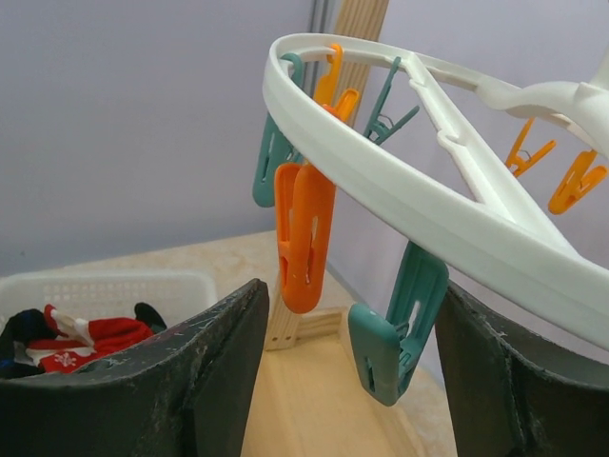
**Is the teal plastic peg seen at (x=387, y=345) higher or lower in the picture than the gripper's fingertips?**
lower

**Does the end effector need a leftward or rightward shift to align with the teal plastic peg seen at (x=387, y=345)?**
right

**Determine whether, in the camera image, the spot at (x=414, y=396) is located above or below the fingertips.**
below

